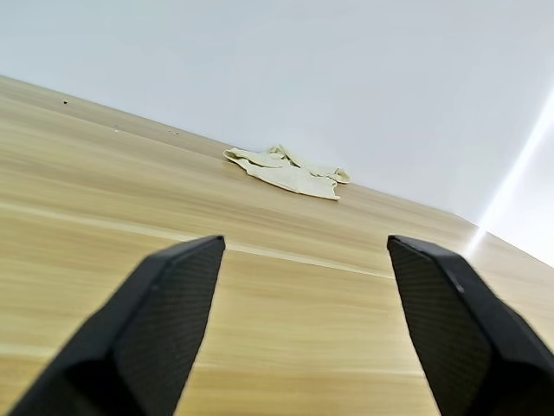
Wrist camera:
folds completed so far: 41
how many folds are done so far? 41 folds
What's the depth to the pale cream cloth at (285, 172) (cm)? About 56.9cm.
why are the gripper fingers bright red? they're not red, they're black
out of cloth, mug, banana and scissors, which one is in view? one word cloth
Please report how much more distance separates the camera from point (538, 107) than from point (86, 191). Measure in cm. About 47.6cm.
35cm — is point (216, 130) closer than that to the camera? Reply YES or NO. NO.
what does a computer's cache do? It keeps often-used data close at hand so it can be read faster.
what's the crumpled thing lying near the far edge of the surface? a piece of cloth
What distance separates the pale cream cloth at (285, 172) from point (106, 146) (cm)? About 32.3cm.
